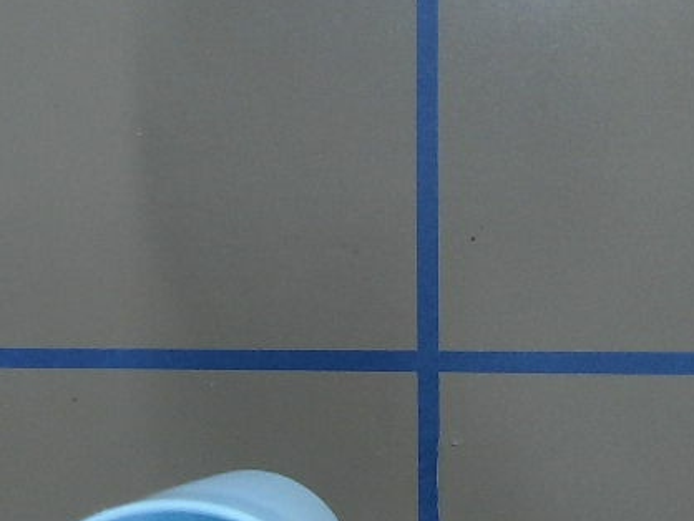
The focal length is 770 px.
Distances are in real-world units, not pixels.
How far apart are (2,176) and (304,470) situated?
213 millimetres

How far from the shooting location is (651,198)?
35.4 centimetres

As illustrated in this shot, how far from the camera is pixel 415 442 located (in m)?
0.363

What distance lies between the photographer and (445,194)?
1.191 ft

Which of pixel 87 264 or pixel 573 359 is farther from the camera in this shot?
pixel 87 264

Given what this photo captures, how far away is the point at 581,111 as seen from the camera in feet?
1.171

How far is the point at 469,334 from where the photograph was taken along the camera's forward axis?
361mm

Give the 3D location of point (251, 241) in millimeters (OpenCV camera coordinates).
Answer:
(-47, -9, 371)

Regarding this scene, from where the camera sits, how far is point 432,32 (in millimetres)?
364

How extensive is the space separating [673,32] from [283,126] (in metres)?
0.183

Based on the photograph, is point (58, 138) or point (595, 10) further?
point (58, 138)

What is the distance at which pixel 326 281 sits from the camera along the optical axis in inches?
14.48

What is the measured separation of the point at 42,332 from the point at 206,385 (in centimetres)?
9.0

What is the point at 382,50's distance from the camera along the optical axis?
0.366 meters

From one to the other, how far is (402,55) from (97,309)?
0.640 feet

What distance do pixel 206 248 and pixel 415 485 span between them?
0.496ft

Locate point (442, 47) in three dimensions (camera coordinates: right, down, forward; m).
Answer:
(0.045, -0.101, 0.364)

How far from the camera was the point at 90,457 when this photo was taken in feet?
1.241

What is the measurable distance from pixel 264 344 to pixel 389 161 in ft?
0.349

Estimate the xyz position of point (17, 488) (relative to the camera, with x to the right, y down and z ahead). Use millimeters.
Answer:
(-168, 116, 382)

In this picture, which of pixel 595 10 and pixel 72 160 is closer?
pixel 595 10
